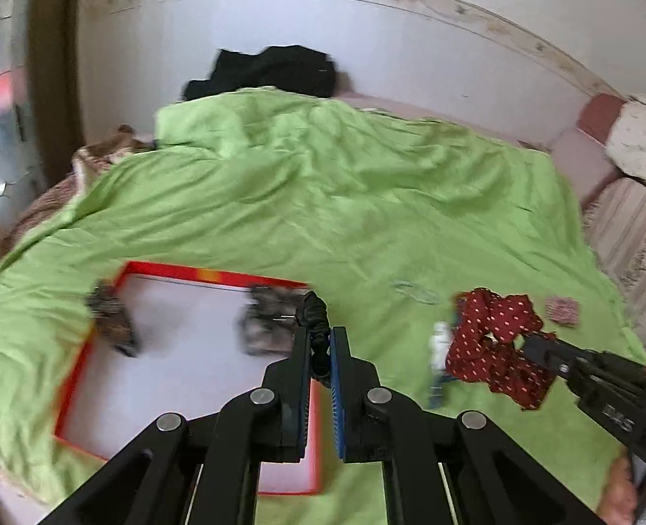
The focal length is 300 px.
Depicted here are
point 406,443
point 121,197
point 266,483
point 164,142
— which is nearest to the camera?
point 406,443

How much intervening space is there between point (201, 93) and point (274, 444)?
0.84 metres

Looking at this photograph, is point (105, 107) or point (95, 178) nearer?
point (95, 178)

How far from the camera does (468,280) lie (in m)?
0.51

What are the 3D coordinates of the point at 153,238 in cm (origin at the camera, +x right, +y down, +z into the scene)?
(-28.0, -3.9, 44.7)

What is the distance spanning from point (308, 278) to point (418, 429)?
39.2 centimetres

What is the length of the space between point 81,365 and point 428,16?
3.574ft

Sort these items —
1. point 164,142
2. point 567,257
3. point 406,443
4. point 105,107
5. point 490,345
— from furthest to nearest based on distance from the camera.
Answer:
point 105,107 → point 164,142 → point 567,257 → point 490,345 → point 406,443

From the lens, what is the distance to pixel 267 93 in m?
0.63

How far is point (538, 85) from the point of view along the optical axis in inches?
27.49

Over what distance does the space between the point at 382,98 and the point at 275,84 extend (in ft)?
1.14

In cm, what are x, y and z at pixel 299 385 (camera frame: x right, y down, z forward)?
(-0.7, 3.8, 8.8)

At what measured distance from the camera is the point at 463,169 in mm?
626

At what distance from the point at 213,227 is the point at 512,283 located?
0.58 meters

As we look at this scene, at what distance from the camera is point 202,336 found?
13.18 inches

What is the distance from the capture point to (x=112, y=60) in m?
0.72

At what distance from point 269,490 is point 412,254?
0.44m

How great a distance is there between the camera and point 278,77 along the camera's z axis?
659 millimetres

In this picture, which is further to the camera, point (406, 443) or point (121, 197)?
point (121, 197)

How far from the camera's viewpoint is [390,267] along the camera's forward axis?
1.638 ft

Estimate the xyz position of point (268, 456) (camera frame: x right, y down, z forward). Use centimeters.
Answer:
(-1.4, 5.2, 6.8)

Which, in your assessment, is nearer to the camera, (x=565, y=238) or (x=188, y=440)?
(x=188, y=440)

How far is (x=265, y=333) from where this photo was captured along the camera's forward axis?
0.33 m
